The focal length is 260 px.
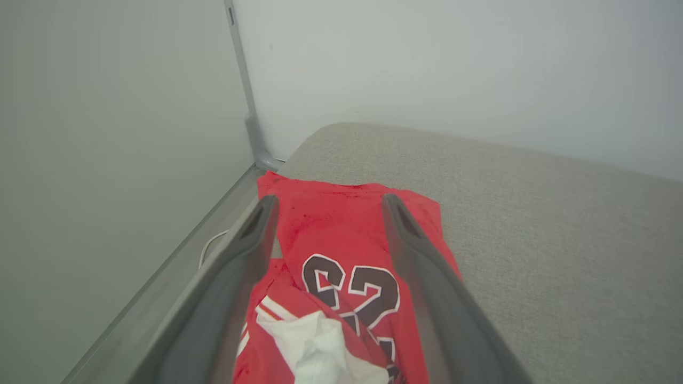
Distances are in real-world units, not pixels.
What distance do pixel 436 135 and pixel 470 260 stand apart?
0.280m

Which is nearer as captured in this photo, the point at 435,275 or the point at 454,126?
the point at 435,275

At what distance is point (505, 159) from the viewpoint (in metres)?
0.418

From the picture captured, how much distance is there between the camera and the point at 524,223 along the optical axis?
0.310m

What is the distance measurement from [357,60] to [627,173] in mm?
548

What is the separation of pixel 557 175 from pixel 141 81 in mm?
740

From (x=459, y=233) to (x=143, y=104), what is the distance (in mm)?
604

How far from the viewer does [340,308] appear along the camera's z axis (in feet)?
0.710

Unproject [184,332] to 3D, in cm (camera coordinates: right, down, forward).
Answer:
(-3.4, 3.3, 5.7)

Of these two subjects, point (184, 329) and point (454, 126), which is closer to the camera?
point (184, 329)

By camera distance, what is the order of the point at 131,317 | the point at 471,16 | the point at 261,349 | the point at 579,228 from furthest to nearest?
the point at 131,317
the point at 471,16
the point at 579,228
the point at 261,349

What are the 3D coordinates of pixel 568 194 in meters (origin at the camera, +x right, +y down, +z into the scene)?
(0.314, 0.015, 0.346)

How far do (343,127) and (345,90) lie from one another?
191mm

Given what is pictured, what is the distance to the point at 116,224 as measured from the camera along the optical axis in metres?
0.513

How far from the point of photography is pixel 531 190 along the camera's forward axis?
0.354 metres

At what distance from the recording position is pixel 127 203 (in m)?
0.526

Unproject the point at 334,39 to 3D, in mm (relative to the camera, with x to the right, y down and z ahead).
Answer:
(-10, -338, 605)

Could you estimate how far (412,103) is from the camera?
2.073 feet

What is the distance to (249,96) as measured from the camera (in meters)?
0.793

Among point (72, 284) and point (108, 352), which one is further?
point (108, 352)

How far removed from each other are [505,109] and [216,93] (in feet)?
2.260

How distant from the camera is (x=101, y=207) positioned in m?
0.480

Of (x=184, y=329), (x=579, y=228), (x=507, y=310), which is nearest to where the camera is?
(x=184, y=329)
